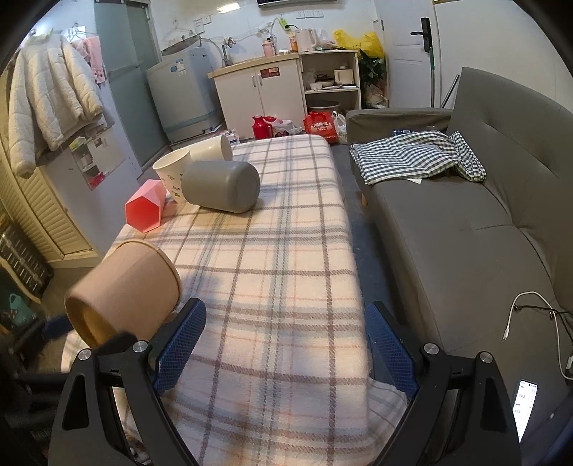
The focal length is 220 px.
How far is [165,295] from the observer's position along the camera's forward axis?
16.2cm

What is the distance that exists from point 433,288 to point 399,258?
0.451 ft

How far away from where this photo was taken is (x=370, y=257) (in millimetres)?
838

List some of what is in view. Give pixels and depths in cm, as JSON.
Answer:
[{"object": "table", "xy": [279, 251], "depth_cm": 24.2}, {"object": "grey sofa", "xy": [466, 229], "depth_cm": 45.5}, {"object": "white cup", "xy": [211, 148], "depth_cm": 37.1}]

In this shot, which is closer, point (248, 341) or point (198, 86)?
point (248, 341)

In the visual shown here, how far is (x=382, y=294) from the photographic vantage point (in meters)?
0.708

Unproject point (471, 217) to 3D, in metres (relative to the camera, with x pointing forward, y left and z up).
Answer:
(0.480, -0.542, 0.068)

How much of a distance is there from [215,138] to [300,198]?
225 mm

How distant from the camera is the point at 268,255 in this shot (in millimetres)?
241

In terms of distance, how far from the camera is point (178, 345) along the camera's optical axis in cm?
7.8

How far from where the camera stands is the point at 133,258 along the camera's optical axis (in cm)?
15.0

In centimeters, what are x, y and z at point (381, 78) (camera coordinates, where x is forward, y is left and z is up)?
(147.1, -86.0, 146.9)

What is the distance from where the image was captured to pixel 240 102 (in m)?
1.581

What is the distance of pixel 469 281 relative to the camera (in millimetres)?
361

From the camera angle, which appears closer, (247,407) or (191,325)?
(191,325)

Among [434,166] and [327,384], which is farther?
[434,166]

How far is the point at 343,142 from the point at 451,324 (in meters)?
1.627

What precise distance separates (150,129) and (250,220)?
6.225ft
